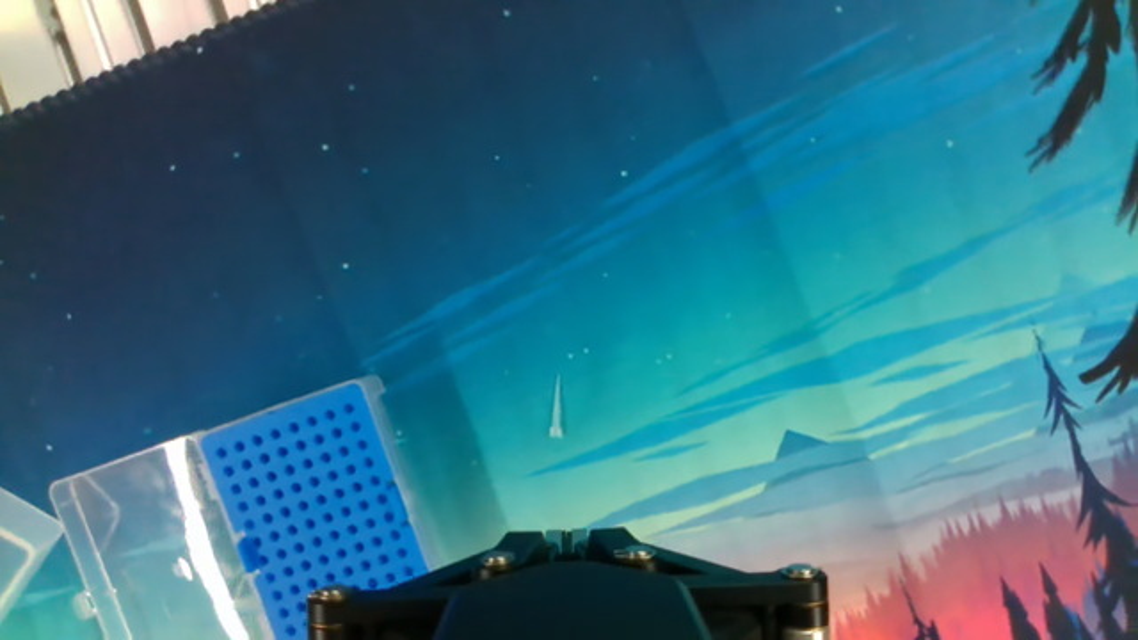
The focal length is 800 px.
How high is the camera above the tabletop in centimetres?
About 40.3 centimeters.
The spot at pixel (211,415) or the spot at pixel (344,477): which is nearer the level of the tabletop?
The spot at pixel (211,415).
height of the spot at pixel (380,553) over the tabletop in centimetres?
About 3.3 centimeters.
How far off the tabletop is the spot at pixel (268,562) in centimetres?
About 3.2 centimeters.
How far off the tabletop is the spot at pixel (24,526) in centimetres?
About 2.0 centimeters.
